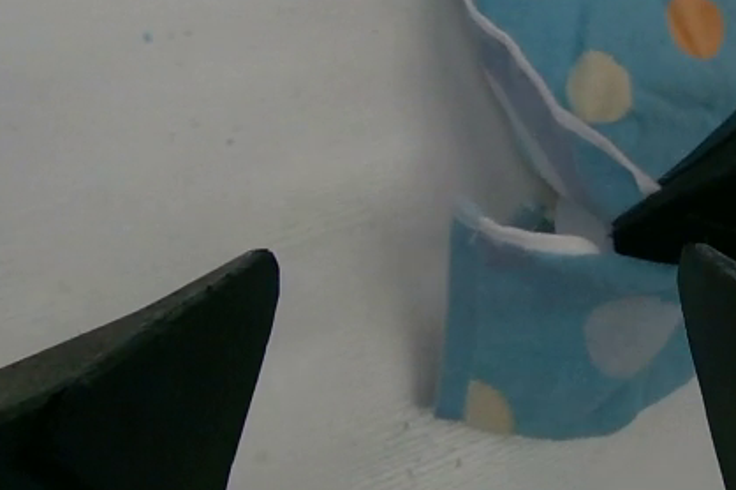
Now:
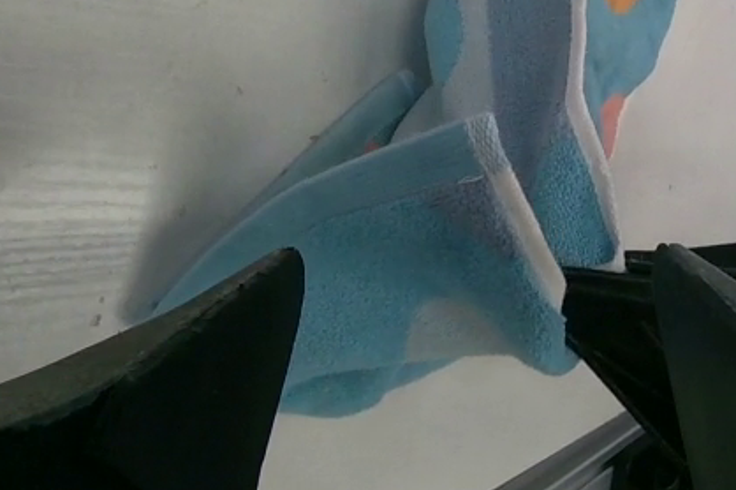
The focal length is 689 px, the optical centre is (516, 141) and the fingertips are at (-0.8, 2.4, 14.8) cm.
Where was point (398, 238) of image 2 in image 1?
[519, 295]
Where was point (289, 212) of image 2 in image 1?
[457, 312]
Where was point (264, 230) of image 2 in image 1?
[453, 329]
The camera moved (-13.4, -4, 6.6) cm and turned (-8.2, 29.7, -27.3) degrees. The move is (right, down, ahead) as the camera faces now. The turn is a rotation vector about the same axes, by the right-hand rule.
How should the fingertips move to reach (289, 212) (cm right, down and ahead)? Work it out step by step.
Match in image 1: (457, 312)
Lens distortion: small
Corrected for the turn = (457, 312) rotated by (8.2, -29.7, 27.3) degrees = (-8, 87)
Shift in x = -8 − 289 = -297 px
Pixels from centre = -8 − 516 = -524 px
Depth = (focal length × move right − pixels from centre × move ahead) / shift = (689 × (-13.4) − (-524) × 6.6) / (-297) = (-9232.6 − (-3458.4)) / (-297) = -5774.2 / (-297) = 19.4 cm
Right of the camera = (x − centre x) × depth / focal length = (289 − 516) × 19.4 / 689 = -6.4 cm
Down from the camera = (y − centre y) × depth / focal length = (212 − 141) × 19.4 / 689 = 2.0 cm
Offset = (right, down, depth) − fingertips = (-6.4, 2.0, 19.4) − (-0.8, 2.4, 14.8) = (-5.6, -0.4, 4.6) cm
Between the fingers? no
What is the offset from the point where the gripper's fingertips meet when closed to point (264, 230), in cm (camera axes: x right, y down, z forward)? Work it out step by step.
Match in image 1: (453, 329)
Lens distortion: small
Corrected for the turn = (453, 329) rotated by (8.2, -29.7, 27.3) degrees = (-23, 103)
Shift in x = -23 − 264 = -287 px
Pixels from centre = -23 − 516 = -539 px
Depth = (focal length × move right − pixels from centre × move ahead) / shift = (689 × (-13.4) − (-539) × 6.6) / (-287) = (-9232.6 − (-3557.4)) / (-287) = -5675.2 / (-287) = 19.8 cm
Right of the camera = (x − centre x) × depth / focal length = (264 − 516) × 19.8 / 689 = -7.2 cm
Down from the camera = (y − centre y) × depth / focal length = (230 − 141) × 19.8 / 689 = 2.6 cm
Offset = (right, down, depth) − fingertips = (-7.2, 2.6, 19.8) − (-0.8, 2.4, 14.8) = (-6.4, 0.2, 5.0) cm
Between the fingers? no
